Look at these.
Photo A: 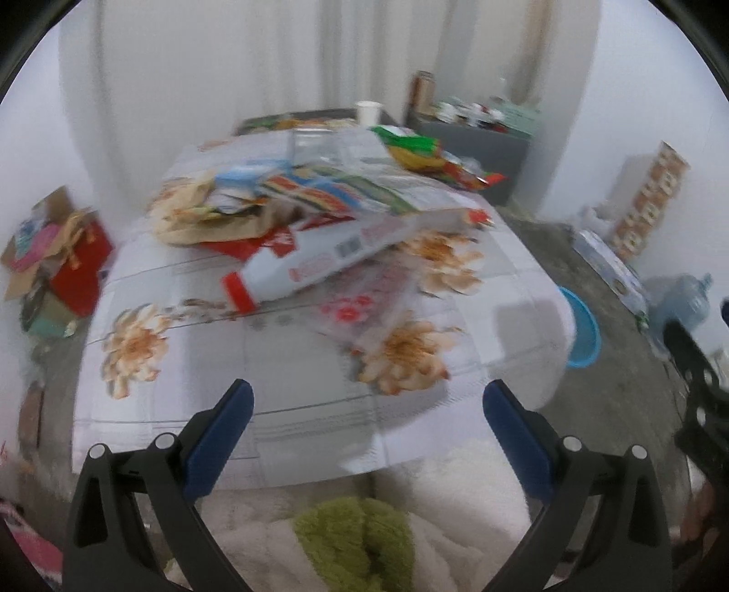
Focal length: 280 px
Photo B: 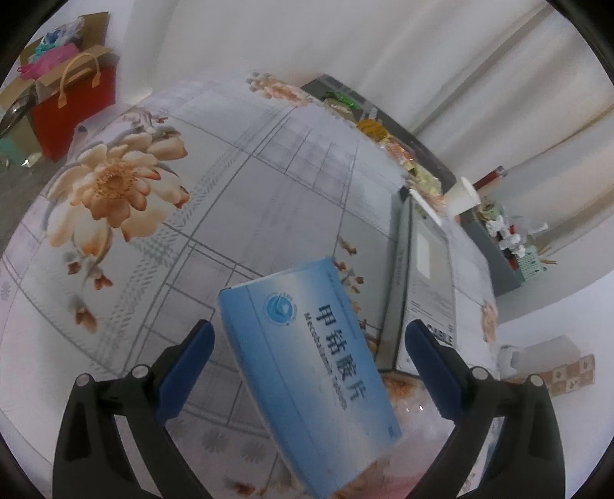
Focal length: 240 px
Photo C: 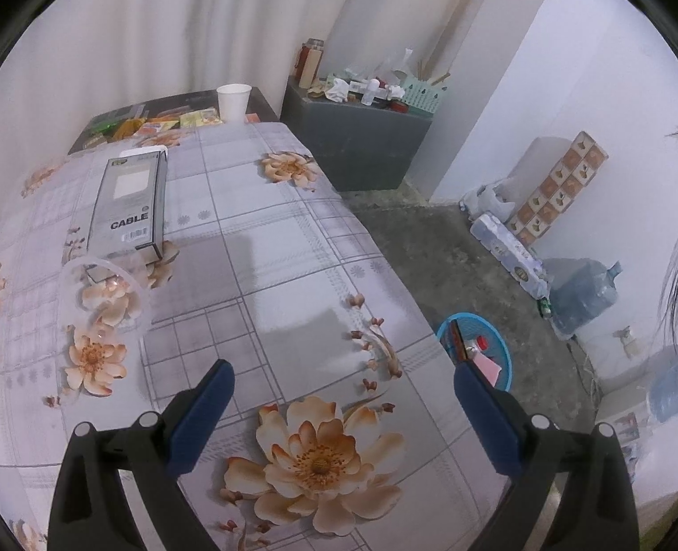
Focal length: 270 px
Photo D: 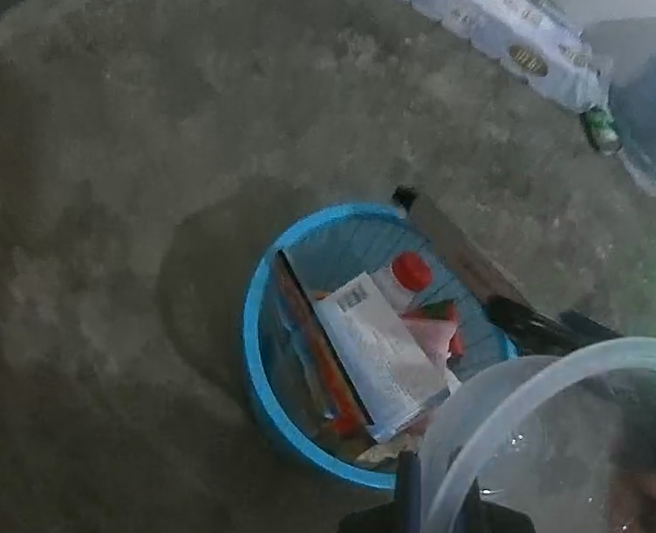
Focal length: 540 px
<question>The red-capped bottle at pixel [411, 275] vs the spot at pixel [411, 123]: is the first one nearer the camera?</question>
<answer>Yes</answer>
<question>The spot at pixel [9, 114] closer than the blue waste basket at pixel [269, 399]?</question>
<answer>No</answer>
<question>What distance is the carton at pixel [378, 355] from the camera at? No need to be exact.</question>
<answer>0.43 metres</answer>
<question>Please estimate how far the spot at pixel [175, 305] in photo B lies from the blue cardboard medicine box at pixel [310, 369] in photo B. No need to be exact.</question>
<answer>0.08 metres</answer>
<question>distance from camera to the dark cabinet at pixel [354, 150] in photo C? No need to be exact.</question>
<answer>0.94 metres</answer>
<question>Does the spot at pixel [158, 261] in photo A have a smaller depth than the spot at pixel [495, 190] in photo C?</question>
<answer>Yes</answer>
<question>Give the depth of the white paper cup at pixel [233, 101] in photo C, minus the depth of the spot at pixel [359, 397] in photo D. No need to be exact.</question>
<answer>0.07 metres</answer>
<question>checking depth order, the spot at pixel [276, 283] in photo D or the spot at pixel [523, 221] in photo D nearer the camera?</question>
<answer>The spot at pixel [276, 283] in photo D</answer>
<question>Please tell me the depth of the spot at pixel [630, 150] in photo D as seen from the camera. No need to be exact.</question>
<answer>1.03 metres</answer>
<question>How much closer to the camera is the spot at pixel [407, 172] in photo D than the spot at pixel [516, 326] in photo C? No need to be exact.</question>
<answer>0.16 metres</answer>
